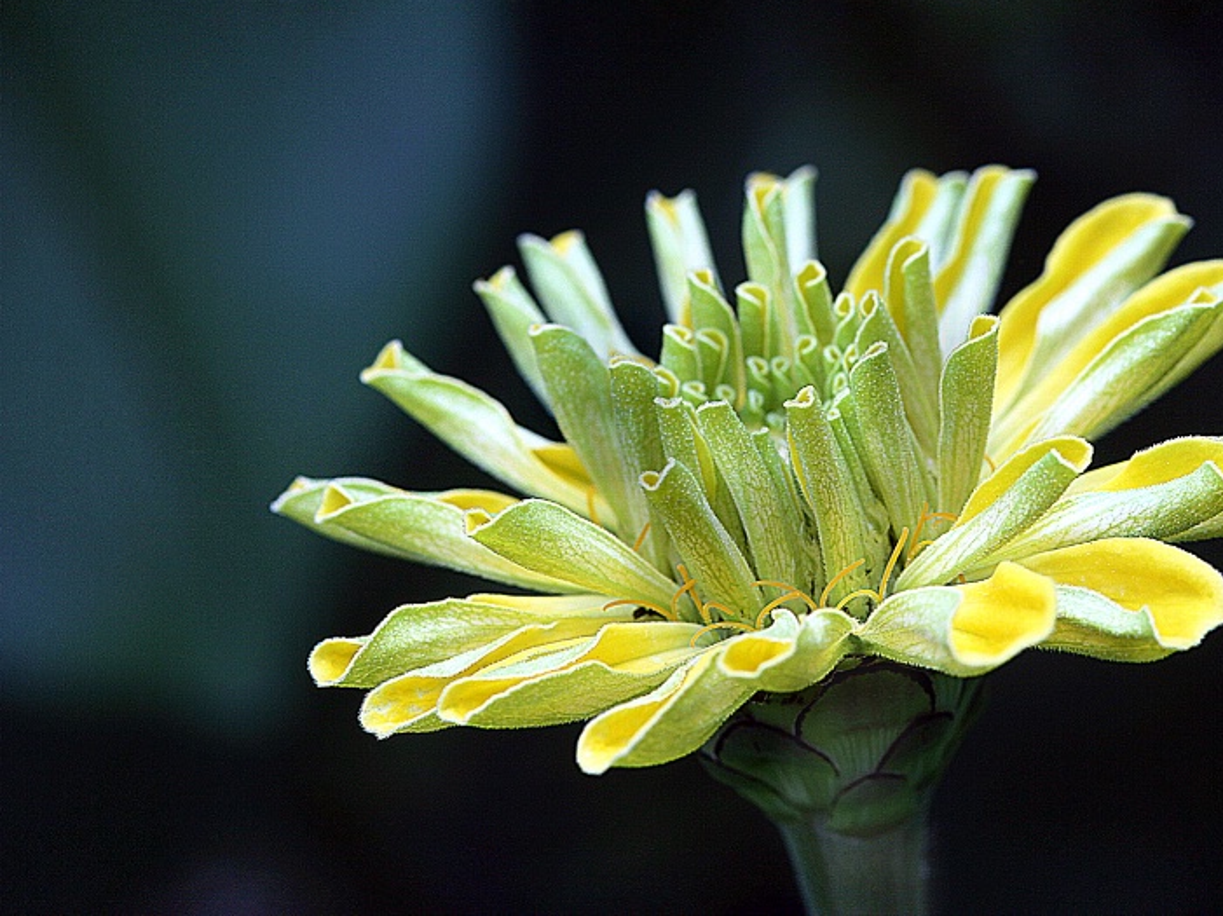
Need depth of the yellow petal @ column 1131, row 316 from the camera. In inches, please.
4.8 inches

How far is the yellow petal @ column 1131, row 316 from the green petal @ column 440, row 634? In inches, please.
1.8 inches

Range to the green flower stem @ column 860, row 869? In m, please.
0.118 metres

